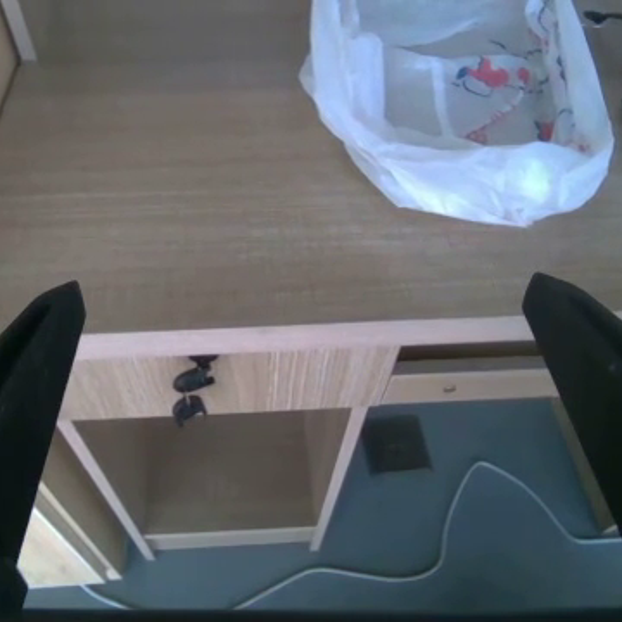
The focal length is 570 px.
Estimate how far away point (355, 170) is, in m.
0.451
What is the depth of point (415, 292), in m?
0.378
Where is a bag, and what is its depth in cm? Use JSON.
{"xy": [467, 104], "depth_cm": 49.0}
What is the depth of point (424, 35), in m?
0.531
